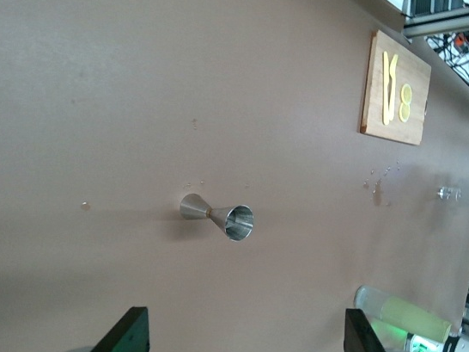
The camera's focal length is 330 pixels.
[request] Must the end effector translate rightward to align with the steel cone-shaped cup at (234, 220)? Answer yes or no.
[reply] no
